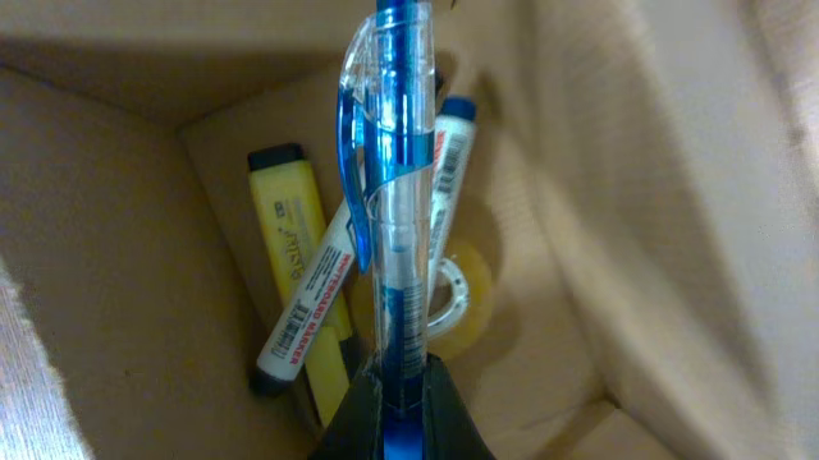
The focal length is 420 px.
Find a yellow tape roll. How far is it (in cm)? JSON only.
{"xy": [462, 327], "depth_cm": 18.1}
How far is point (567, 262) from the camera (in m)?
0.181
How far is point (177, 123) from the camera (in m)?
0.176
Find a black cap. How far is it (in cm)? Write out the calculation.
Position in the image: (283, 153)
Opposite edges: (249, 162), (302, 149)
Size in the image = sqrt((302 - 249)^2 + (162 - 149)^2) = 55 px
True size ≈ 2.3 cm
Depth = focal length * true size / size in the image = 420 * 2.3 / 55 = 17.6 cm
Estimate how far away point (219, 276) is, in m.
0.167
